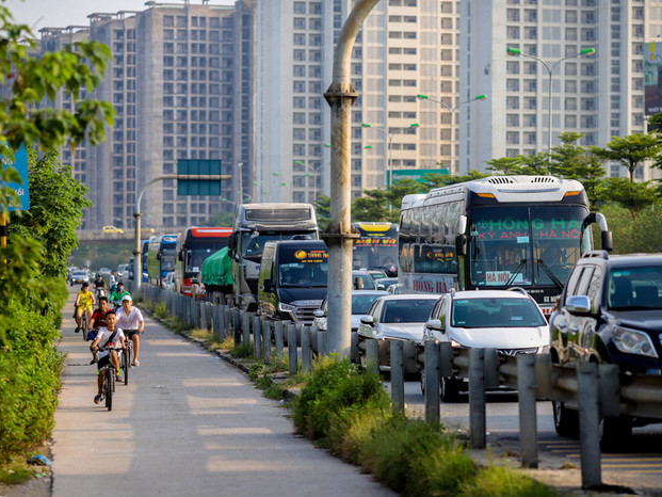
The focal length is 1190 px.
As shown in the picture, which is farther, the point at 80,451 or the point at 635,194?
the point at 635,194

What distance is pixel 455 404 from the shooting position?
16.1 m

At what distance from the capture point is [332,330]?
14.8m

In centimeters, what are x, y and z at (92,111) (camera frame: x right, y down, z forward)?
(-140, -80, 695)

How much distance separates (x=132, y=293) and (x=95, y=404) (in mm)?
55728

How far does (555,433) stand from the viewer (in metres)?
12.7

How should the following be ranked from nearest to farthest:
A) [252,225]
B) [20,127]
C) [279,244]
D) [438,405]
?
[20,127], [438,405], [279,244], [252,225]

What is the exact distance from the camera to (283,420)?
50.7 ft

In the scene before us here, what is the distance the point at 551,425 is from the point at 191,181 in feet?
140

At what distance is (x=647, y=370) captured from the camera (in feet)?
33.9

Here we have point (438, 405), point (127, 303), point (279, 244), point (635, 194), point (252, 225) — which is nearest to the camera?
point (438, 405)

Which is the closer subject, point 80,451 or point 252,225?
point 80,451

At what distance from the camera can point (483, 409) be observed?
10342 mm

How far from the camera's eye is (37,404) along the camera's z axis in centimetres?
1232

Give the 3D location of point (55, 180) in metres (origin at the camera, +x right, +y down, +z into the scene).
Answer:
(-5.51, -1.36, 23.77)

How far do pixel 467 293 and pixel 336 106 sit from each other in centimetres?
485

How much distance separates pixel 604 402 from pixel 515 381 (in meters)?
1.67

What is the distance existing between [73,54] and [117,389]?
14337mm

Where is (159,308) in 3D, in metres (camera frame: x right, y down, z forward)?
(-7.56, 2.65, 52.30)

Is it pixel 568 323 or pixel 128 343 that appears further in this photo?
pixel 128 343

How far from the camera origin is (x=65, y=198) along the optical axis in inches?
933

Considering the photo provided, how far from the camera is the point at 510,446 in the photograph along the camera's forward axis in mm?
11268

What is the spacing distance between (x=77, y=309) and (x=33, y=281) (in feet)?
100.0
